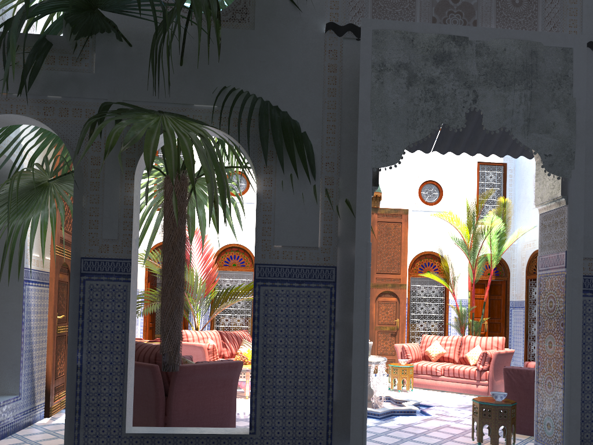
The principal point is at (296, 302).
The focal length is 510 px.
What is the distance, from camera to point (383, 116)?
2.67 m

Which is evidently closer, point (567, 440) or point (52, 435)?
point (567, 440)

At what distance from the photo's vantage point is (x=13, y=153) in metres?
3.27

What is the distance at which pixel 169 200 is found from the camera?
3.21 m

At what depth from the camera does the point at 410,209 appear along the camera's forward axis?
303 inches

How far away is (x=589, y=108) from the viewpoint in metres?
3.06

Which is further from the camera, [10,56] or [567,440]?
[567,440]

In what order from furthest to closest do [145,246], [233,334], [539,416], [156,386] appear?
[145,246] → [233,334] → [156,386] → [539,416]

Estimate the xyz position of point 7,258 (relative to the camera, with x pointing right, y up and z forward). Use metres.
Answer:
(-2.10, 0.32, 3.70)

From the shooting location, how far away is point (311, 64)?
2927 millimetres

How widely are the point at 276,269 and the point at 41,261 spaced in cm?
220

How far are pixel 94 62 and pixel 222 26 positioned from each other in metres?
0.75

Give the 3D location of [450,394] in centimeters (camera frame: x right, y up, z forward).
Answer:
(184, -110, 605)

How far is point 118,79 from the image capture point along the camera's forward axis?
2.84 m

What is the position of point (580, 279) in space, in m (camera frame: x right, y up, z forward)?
(1.54, 0.12, 2.74)

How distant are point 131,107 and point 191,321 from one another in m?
4.97

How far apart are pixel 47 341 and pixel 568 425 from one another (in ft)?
11.9

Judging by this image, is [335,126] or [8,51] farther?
[335,126]

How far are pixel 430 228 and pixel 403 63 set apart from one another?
17.3 feet

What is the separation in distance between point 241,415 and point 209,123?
258 cm

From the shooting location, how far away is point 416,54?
106 inches

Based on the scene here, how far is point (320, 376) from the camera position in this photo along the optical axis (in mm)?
2905

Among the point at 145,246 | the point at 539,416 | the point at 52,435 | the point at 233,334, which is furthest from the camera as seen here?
the point at 145,246
